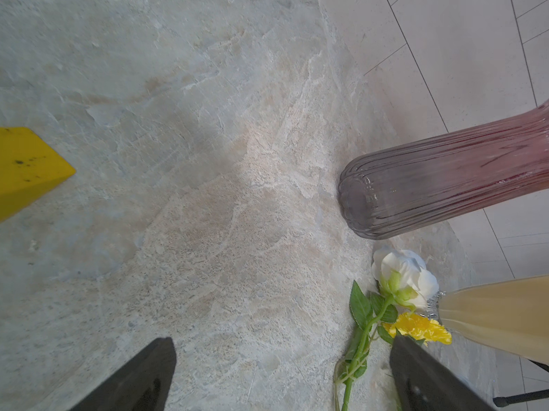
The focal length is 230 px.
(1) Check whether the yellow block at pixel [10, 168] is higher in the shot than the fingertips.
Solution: Yes.
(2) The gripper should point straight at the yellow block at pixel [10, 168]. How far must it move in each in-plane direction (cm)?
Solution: 11.8 centimeters to the left, 5.8 centimeters up.
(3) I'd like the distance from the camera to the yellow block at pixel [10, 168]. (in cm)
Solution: ~10.1 centimeters.
